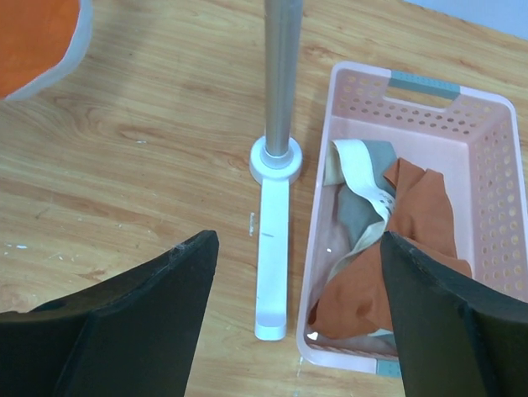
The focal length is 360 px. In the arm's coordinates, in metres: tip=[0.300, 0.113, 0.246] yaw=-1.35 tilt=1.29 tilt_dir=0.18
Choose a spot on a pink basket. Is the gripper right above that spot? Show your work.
Pink basket: pixel (458, 140)
Where the gripper would land: (273, 305)
Error right in the image ≈ 0.230 m
Error up in the image ≈ 0.210 m
Image right, in the arm's axes = (cos(yaw), sin(yaw)) = (cos(-1.35), sin(-1.35)) = (0.219, -0.976)
Image up, in the arm's axes = (-sin(yaw), cos(yaw)) = (0.976, 0.219)
Move = error right × image right + error up × image up = 0.230 × (0.219, -0.976) + 0.210 × (0.976, 0.219) = (0.255, -0.178) m
New position = tip + move = (0.300, 0.113) + (0.255, -0.178) = (0.555, -0.065) m
Distance to move = √(0.255² + (-0.178)²) = 0.311 m
Lined up (within 0.02 m)? 0.311 ≥ 0.02, so no
